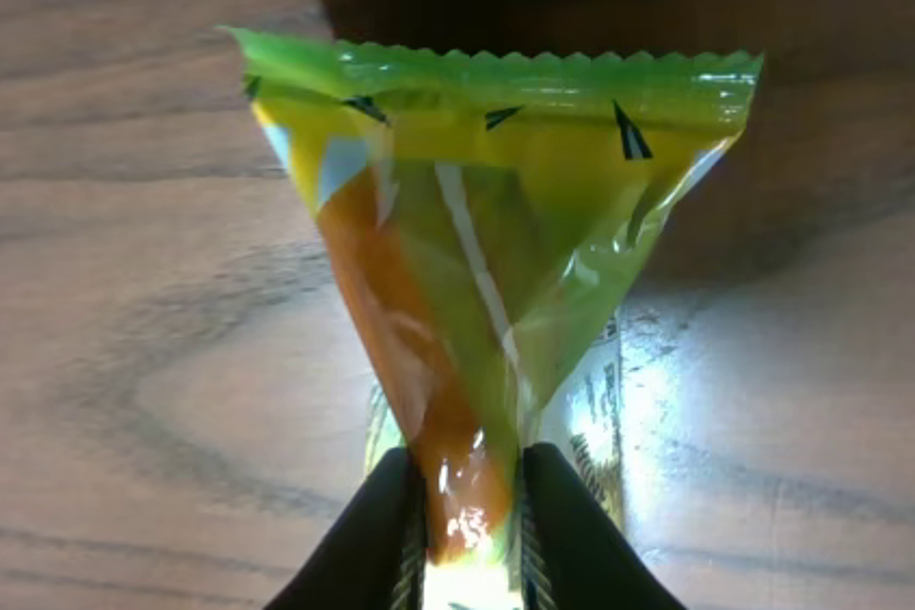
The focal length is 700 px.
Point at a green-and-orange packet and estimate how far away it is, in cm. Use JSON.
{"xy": [492, 169], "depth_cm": 7.8}
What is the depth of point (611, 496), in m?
0.119
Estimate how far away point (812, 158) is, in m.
0.090
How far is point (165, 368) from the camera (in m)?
0.129
